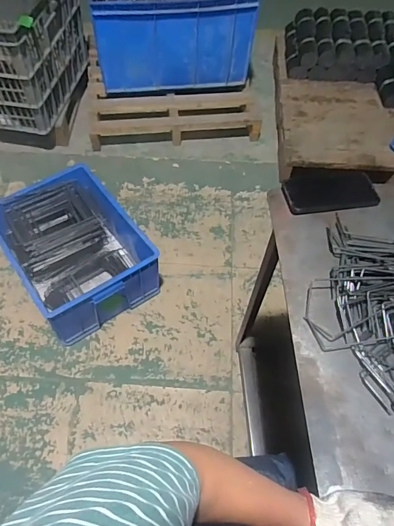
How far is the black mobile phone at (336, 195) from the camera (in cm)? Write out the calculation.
Edge pixels: (283, 196), (373, 186)
Actual size parallel to the image plane ≈ 16.6 cm
Apparent size = √((373 − 283)² + (196 − 186)²) = 91 px
Focal length ≈ 380 px
Distance = focal length × actual size / apparent size = 380 × 16.6 / 91 = 69.3 cm
